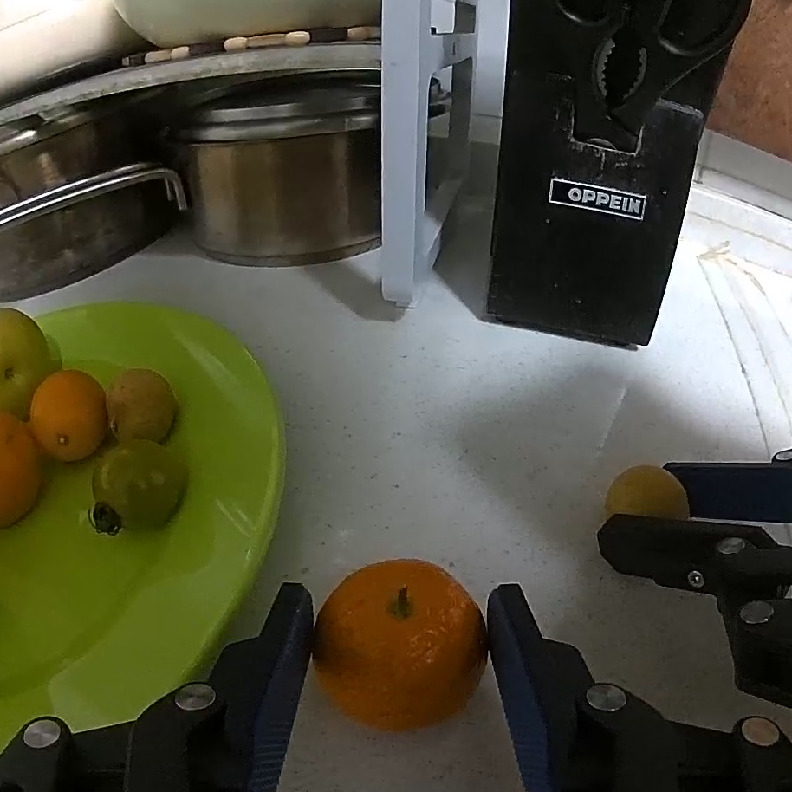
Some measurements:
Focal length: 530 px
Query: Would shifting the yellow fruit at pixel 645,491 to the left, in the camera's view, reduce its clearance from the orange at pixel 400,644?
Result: yes
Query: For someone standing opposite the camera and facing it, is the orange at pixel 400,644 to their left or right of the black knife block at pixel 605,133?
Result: right
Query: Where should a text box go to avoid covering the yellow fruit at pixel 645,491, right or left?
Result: left
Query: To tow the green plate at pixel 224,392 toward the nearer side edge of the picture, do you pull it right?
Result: no
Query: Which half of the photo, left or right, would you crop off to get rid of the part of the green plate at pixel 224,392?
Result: left
